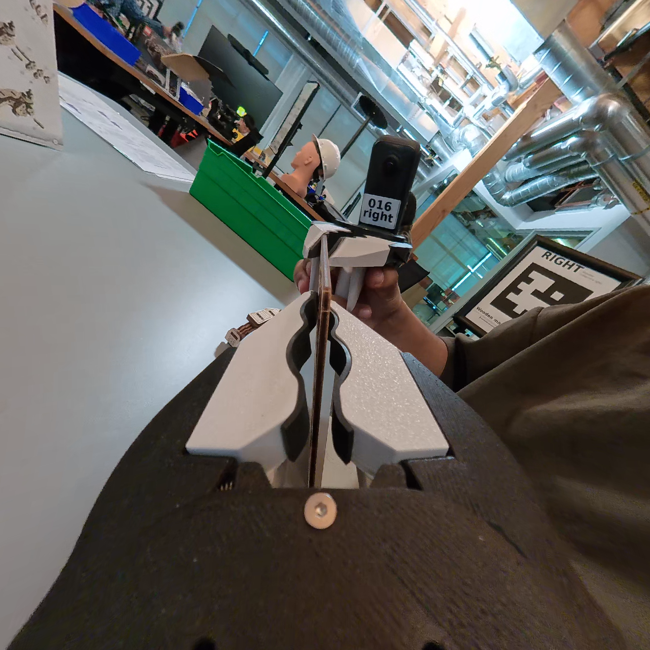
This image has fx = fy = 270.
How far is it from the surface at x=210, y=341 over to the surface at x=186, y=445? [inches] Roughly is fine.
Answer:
8 in
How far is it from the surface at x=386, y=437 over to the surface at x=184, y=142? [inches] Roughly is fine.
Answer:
165 in
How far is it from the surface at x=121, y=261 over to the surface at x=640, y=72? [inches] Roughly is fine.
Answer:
152 in
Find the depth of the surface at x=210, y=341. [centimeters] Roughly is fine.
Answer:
25 cm
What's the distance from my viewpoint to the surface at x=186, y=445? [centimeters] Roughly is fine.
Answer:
7 cm
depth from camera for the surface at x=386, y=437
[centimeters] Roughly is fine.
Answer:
7 cm
